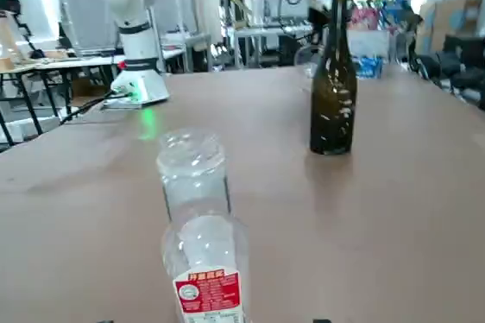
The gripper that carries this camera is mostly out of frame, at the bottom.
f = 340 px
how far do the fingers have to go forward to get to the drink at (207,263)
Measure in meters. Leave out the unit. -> 0.062
